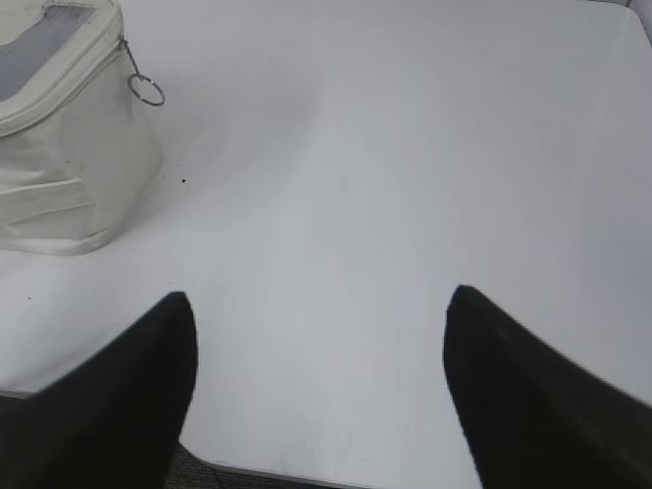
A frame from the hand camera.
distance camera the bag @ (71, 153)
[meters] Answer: 0.321 m
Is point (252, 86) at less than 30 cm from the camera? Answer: no
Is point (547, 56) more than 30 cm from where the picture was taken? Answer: yes
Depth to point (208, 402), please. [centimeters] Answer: 32.5 cm
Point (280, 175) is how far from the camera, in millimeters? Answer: 439 mm
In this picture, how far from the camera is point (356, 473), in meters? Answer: 0.302 m
